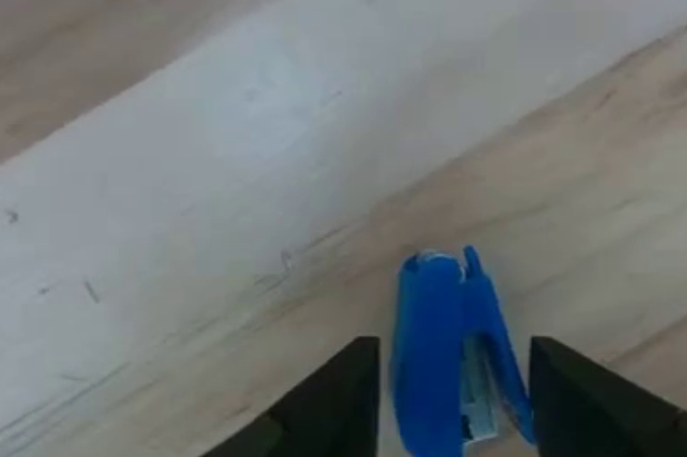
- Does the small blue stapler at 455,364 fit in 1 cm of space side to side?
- No
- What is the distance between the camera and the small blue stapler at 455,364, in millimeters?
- 108 mm
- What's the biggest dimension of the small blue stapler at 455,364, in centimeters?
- 3.9 cm
